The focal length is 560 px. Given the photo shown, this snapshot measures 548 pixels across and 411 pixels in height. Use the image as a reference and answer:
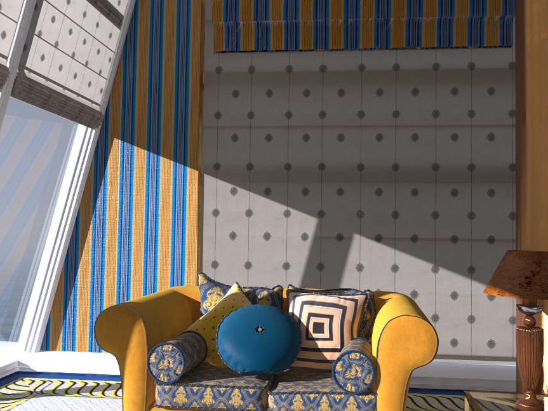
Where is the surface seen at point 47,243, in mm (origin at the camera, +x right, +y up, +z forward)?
(-5357, -901, 13469)

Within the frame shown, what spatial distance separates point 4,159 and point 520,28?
27521mm

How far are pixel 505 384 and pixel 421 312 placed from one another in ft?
6.02

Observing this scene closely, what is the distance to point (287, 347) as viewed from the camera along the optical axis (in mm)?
3051

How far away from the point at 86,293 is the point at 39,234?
2502 cm

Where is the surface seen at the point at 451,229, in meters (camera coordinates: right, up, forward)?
(1.57, -0.21, 4.92)

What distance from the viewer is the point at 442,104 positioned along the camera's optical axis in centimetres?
498

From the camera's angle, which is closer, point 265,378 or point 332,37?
point 265,378

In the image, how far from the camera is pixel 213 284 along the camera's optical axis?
3639 mm

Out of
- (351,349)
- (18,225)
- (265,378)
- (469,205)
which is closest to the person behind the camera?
(351,349)

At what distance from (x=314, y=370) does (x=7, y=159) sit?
27.2 metres

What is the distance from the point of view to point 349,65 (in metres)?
5.10

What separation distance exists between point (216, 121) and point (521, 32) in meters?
2.78

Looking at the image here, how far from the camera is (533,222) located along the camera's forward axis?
3213 millimetres

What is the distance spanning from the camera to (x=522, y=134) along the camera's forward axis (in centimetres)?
331

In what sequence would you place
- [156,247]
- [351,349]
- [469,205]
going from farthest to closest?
1. [156,247]
2. [469,205]
3. [351,349]

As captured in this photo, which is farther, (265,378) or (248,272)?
(248,272)

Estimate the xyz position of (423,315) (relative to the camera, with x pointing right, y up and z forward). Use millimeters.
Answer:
(794, -584, 2974)

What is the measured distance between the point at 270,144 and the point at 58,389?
2.67 meters

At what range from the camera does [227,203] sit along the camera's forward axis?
17.0 feet

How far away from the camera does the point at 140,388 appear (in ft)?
9.96

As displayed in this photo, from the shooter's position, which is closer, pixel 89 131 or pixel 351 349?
pixel 351 349

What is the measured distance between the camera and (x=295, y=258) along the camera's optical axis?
16.7 feet
